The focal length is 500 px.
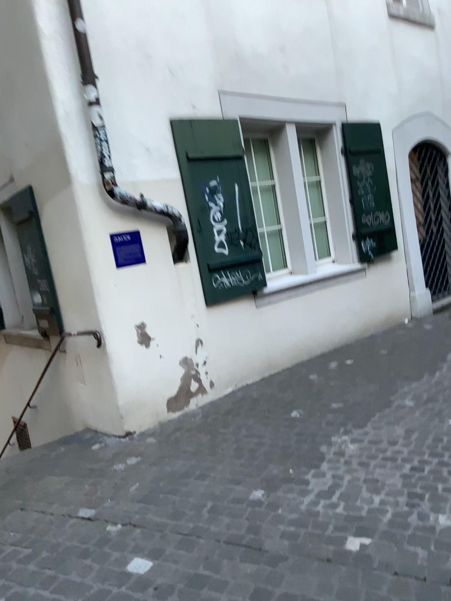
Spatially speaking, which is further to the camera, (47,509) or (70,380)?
(70,380)

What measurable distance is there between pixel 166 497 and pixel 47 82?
305 centimetres

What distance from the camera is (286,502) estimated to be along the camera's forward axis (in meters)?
2.57

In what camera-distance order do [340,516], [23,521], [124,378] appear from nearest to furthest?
[340,516] → [23,521] → [124,378]

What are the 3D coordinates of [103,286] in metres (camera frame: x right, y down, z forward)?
(-0.94, -0.06, 3.89)

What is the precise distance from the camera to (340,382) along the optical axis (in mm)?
4367

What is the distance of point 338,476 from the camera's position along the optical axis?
9.13ft

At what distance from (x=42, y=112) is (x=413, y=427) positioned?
11.7ft

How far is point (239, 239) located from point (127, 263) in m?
1.24

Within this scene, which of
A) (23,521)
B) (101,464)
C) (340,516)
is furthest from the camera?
(101,464)

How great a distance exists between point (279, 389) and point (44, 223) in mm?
2514

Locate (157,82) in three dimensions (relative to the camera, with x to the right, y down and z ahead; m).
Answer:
(-0.58, -1.82, 4.29)

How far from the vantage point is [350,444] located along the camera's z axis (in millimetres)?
3182

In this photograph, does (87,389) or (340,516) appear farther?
(87,389)

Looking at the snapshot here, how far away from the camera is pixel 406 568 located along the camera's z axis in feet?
6.52

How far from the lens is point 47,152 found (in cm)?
399

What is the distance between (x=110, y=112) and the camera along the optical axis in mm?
3982

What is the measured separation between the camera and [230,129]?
15.7 ft

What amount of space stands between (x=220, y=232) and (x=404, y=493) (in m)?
2.82

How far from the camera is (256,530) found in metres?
2.36

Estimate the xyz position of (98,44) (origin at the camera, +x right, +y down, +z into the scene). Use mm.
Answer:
(-981, -1945, 3898)

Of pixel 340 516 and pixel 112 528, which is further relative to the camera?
pixel 112 528

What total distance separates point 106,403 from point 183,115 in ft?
8.62
